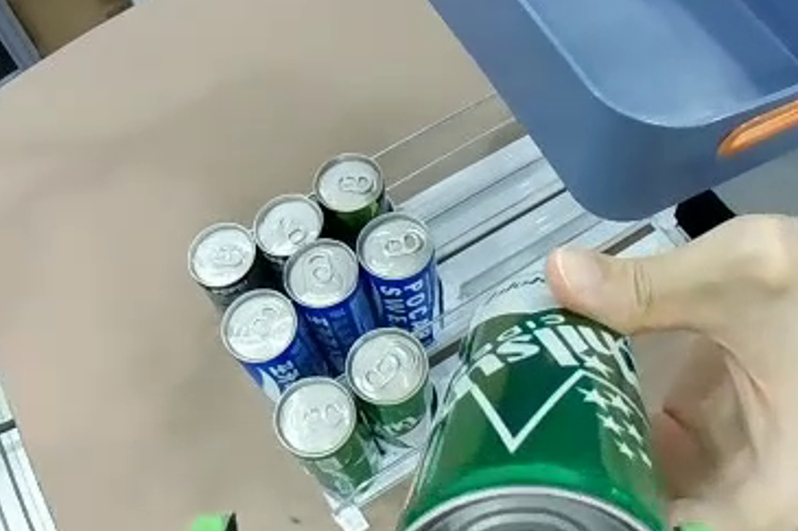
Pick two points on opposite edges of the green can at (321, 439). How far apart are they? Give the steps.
Real size ≈ 4.7 cm
Edges: (300, 460), (356, 407)
Size in the image = sqrt((356 - 300)^2 + (460 - 407)^2) = 77 px
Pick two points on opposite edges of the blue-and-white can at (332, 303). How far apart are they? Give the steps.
Real size ≈ 4.4 cm
Edges: (305, 320), (362, 287)
Size in the image = sqrt((362 - 305)^2 + (320 - 287)^2) = 66 px
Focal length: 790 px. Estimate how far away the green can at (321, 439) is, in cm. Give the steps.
Depth = focal length * real size / size in the image = 790 * 4.7 / 77 = 48.2 cm
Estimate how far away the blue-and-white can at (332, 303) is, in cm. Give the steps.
Depth = focal length * real size / size in the image = 790 * 4.4 / 66 = 52.7 cm
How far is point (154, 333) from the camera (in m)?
0.667
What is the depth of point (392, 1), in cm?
81.2
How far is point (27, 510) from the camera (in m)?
0.741
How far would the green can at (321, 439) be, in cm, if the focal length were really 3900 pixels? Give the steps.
Depth = focal length * real size / size in the image = 3900 * 4.7 / 77 = 238.1 cm
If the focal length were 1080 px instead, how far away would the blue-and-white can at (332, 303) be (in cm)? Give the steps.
Depth = focal length * real size / size in the image = 1080 * 4.4 / 66 = 72.0 cm
